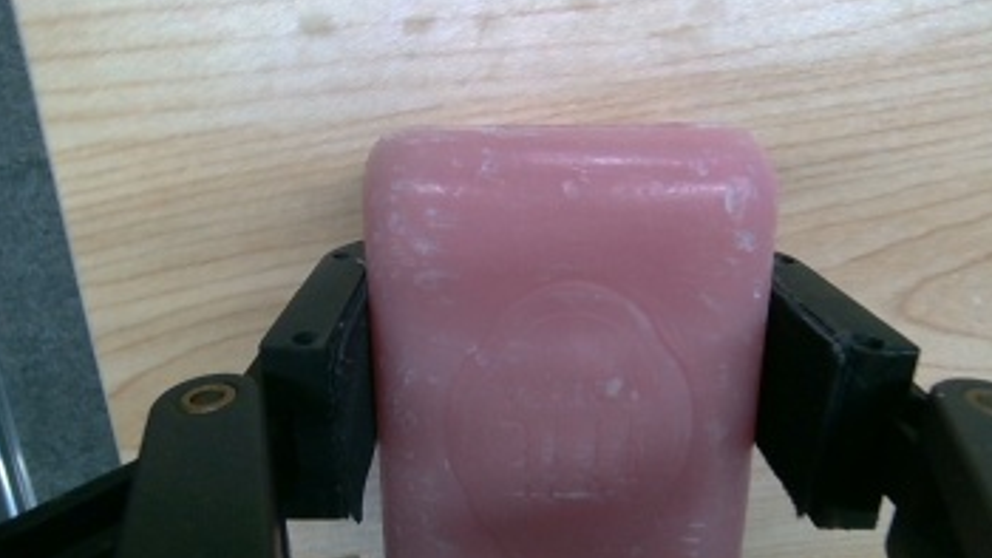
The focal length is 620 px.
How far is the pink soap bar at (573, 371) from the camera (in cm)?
7.7
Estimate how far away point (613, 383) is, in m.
0.073
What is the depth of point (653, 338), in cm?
7.2
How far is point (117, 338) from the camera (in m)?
0.112
